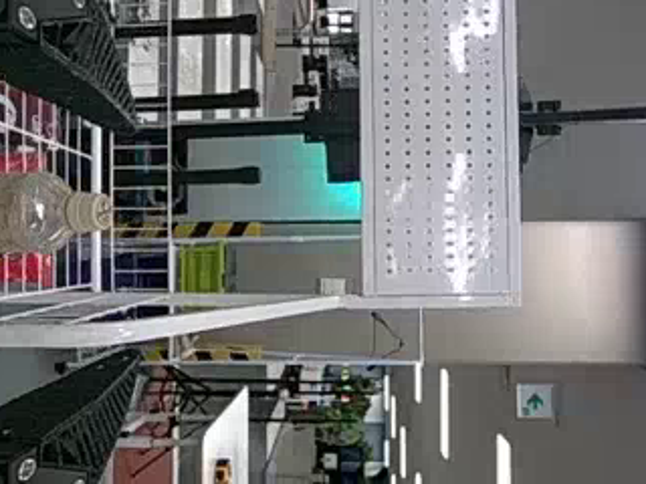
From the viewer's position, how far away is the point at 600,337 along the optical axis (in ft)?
6.843

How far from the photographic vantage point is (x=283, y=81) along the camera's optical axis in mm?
7342

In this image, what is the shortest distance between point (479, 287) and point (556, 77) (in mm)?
3136

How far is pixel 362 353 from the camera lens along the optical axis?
2.130 meters

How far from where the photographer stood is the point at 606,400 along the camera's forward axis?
238.0 cm

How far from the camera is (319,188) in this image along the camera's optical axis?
2.272m

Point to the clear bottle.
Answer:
(19,212)

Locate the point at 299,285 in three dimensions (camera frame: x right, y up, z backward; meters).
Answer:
(-0.118, -0.216, -2.193)

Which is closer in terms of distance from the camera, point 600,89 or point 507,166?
point 507,166

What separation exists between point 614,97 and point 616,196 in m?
0.577

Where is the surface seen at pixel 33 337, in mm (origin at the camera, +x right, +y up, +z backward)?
(-205, -68, -302)

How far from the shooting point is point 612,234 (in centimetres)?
210.7

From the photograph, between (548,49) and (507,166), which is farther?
(548,49)

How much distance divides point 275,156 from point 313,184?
0.255 metres

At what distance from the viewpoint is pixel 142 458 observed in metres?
2.488

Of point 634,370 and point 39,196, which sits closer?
point 39,196

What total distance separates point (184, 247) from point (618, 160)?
2.261 meters

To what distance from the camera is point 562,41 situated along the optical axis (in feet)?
9.892
